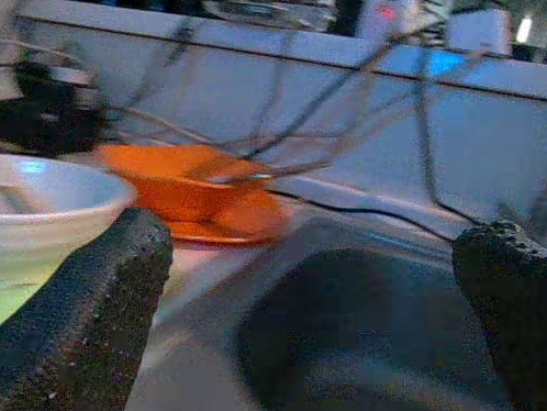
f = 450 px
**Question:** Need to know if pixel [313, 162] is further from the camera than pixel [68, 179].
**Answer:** yep

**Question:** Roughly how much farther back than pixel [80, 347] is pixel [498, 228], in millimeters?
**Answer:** Something like 29 mm.

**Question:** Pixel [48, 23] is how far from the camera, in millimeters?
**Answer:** 785 mm or so.

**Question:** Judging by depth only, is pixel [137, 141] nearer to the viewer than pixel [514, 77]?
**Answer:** nope

